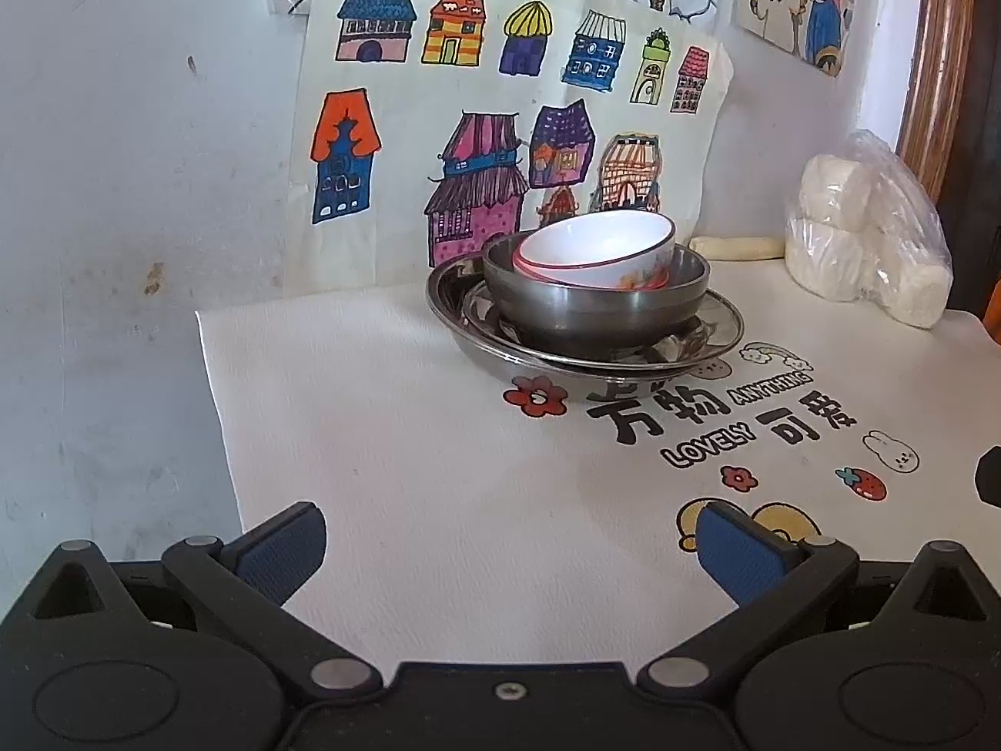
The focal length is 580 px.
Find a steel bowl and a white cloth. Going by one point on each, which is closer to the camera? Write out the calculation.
Steel bowl: at (557, 316), depth ≈ 28.0 cm
White cloth: at (489, 535), depth ≈ 20.6 cm
Compare the depths: 20.6 < 28.0
Answer: white cloth
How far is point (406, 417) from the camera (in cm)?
26.2
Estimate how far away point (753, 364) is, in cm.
36.5
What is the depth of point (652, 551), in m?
0.208
